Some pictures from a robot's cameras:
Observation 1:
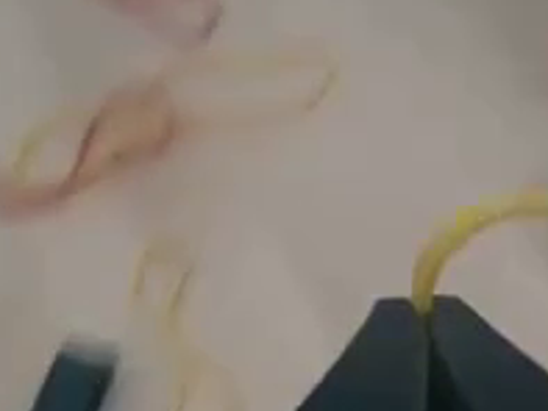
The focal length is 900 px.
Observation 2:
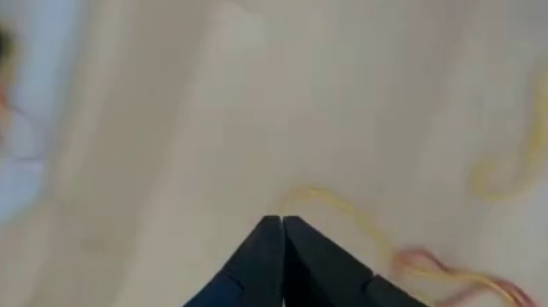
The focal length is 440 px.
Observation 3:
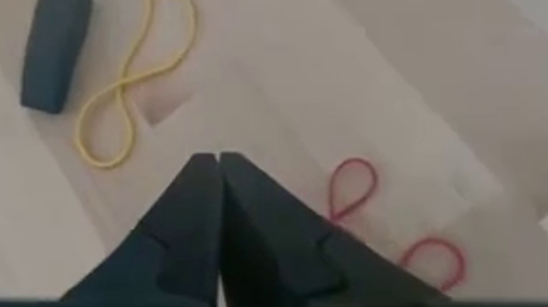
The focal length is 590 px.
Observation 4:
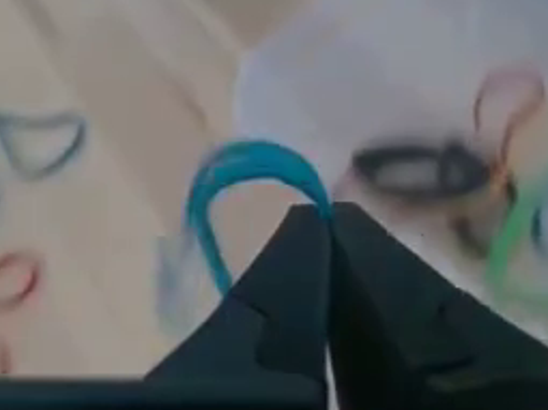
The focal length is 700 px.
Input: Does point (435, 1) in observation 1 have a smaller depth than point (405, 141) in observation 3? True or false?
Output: false
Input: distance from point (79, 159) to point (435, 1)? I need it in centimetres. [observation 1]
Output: 19.1 centimetres
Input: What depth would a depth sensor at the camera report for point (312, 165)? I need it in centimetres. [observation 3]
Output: 24.1 centimetres
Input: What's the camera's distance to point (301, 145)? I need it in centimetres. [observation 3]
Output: 24.3 centimetres
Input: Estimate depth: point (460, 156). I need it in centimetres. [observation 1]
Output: 40.4 centimetres
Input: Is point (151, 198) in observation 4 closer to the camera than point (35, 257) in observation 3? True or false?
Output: false
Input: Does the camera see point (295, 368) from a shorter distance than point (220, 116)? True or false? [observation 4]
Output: true
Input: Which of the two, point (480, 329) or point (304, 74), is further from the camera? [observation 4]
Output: point (304, 74)
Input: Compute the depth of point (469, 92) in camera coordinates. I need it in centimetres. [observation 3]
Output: 23.5 centimetres
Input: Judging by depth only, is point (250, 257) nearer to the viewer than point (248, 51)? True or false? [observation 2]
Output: true
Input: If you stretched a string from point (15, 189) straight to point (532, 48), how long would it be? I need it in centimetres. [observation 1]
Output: 25.2 centimetres
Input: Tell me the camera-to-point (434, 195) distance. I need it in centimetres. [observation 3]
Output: 23.3 centimetres
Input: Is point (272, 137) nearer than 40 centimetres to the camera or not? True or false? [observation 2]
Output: true
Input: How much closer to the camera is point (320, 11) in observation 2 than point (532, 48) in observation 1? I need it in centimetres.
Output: 17.3 centimetres
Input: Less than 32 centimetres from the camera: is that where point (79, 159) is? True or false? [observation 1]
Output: false
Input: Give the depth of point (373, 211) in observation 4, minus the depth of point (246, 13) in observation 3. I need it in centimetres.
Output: 8.3 centimetres
